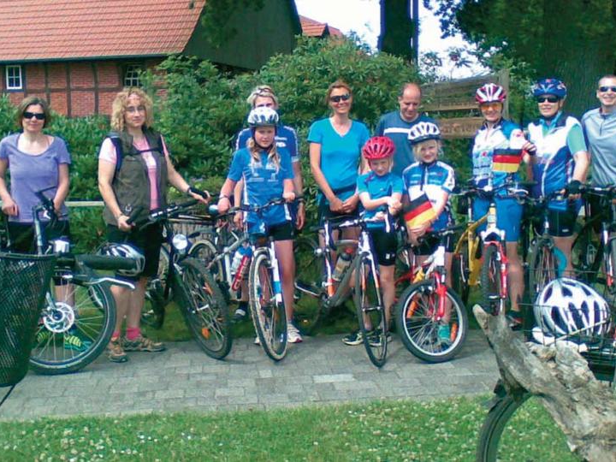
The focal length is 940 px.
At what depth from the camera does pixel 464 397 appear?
5.72 meters

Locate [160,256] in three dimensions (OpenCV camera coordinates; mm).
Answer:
(-1146, 196, 7328)

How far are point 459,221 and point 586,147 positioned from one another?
1552 millimetres

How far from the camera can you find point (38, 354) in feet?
21.2

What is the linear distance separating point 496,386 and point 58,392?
3.44 meters

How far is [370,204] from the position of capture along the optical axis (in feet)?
22.3

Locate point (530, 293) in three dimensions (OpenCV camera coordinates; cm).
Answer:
(157, 44, 666)

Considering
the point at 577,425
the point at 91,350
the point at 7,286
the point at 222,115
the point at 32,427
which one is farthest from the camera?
the point at 222,115

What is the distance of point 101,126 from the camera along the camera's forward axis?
9.95 metres

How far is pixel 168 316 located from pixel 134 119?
7.30 ft

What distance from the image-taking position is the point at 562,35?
15.0 meters

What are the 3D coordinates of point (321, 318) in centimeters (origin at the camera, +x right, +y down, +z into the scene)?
(11, 70, 755)

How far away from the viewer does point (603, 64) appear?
52.8 feet

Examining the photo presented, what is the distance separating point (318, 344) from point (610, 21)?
9.18 meters

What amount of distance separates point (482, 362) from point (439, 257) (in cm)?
80

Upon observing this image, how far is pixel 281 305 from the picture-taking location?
6712mm

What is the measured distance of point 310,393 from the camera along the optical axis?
5.95 metres

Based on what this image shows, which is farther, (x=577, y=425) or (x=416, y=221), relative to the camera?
(x=416, y=221)

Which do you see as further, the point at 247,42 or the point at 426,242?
the point at 247,42

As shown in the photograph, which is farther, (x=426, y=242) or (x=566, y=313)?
(x=426, y=242)

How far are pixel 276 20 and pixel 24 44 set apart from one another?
10.5 metres

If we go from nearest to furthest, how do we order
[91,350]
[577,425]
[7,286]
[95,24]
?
[577,425], [7,286], [91,350], [95,24]

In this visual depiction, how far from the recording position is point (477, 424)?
5.18m
